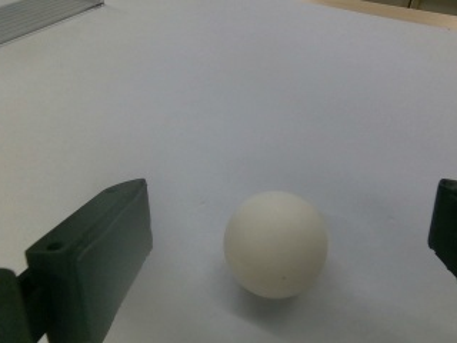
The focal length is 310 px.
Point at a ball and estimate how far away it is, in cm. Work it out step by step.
Pixel: (277, 243)
Edges: (275, 192), (275, 299)
Apparent size = 299 - 192 = 107 px
Actual size: about 3.9 cm
Depth = focal length * actual size / apparent size = 310 * 3.9 / 107 = 11.3 cm
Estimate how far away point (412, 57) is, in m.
0.261
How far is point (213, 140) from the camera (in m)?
0.195
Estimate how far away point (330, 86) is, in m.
0.234
